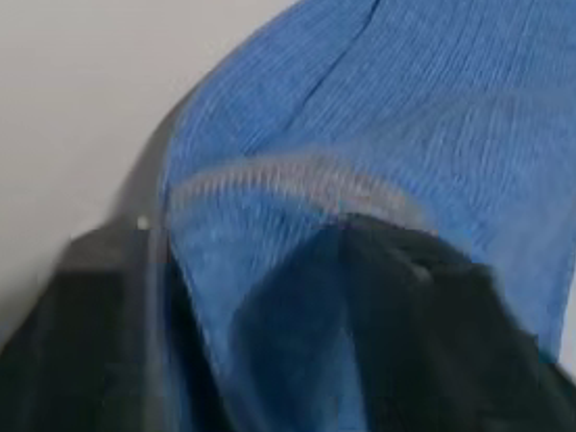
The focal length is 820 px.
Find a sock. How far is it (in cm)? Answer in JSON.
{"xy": [516, 28], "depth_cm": 18.2}
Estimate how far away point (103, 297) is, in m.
0.077
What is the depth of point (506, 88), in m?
0.163
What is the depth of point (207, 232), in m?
0.108
